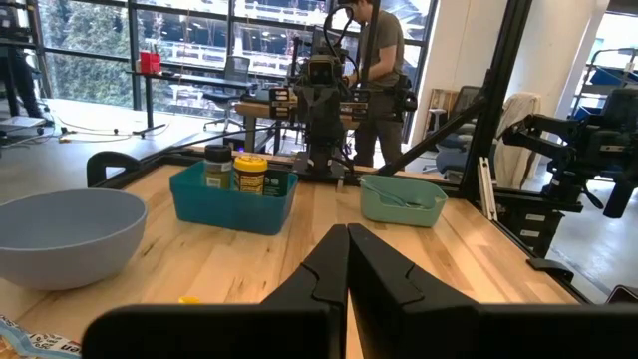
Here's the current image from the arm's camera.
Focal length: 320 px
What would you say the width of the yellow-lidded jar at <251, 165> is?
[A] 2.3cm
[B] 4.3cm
B
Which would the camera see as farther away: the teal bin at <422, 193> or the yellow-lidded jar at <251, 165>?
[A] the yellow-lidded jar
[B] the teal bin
B
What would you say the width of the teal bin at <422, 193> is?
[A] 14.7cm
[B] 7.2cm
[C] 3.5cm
A
